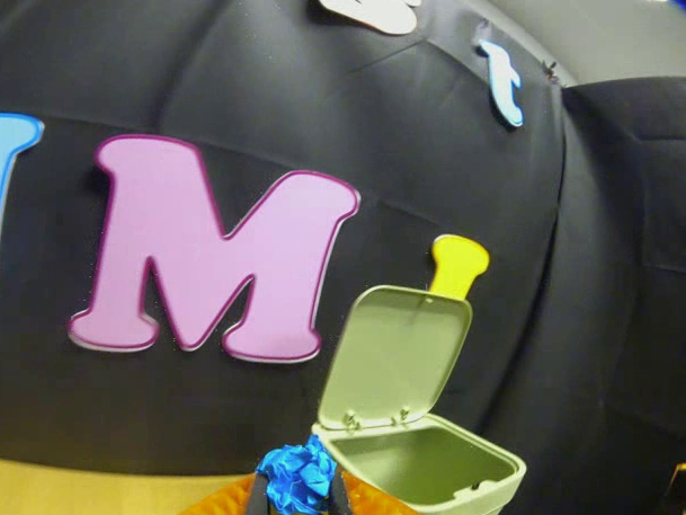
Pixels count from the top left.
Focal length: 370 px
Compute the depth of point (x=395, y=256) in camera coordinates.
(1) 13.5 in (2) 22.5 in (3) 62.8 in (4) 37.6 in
2

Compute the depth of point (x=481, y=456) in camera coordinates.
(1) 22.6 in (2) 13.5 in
2

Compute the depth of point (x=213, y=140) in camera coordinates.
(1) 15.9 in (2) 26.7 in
1

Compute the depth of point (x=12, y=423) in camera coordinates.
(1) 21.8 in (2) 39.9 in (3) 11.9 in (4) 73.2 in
3

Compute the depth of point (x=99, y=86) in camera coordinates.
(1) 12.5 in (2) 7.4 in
1

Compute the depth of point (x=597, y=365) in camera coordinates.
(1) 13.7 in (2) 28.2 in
2

